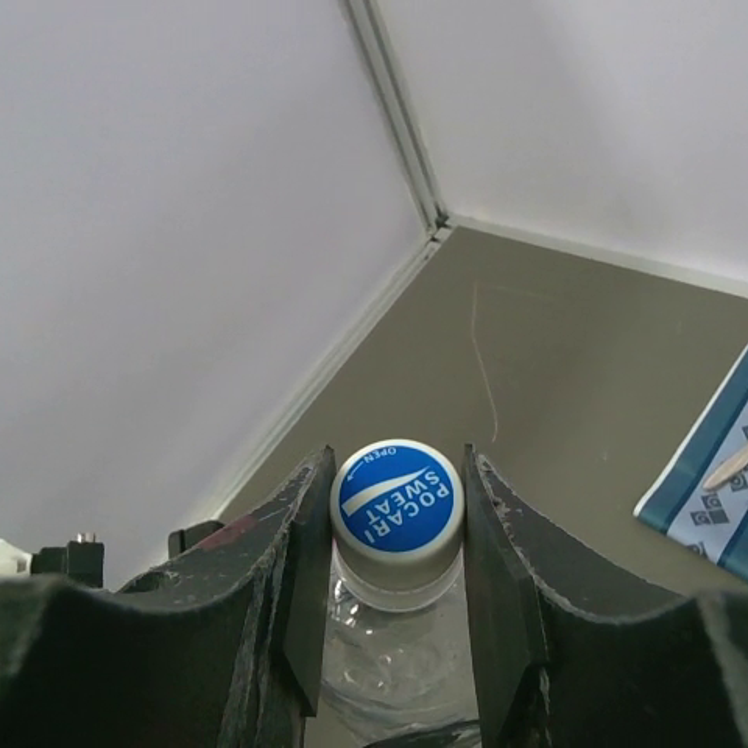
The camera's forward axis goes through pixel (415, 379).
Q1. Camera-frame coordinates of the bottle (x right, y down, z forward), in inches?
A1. (0.0, 1.4, 4.8)

